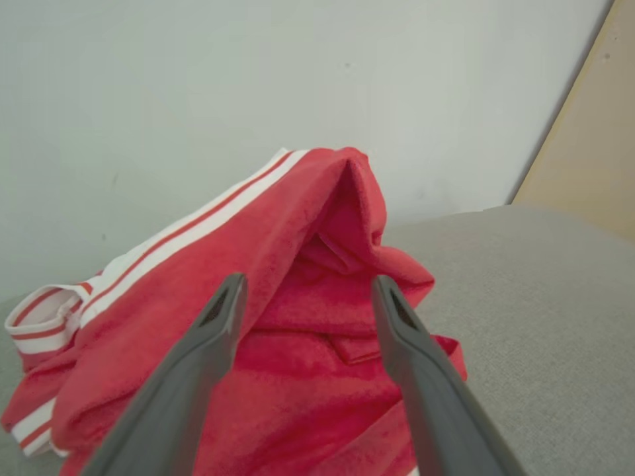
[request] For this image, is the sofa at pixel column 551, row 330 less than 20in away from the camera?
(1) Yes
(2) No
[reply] 1
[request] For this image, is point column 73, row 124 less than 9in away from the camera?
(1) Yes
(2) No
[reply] 2
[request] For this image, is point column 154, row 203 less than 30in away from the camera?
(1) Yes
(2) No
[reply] 1
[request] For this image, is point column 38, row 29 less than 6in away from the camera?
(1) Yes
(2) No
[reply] 2
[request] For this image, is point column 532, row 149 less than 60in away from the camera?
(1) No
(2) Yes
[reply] 2
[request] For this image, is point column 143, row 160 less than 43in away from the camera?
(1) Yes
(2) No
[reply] 1
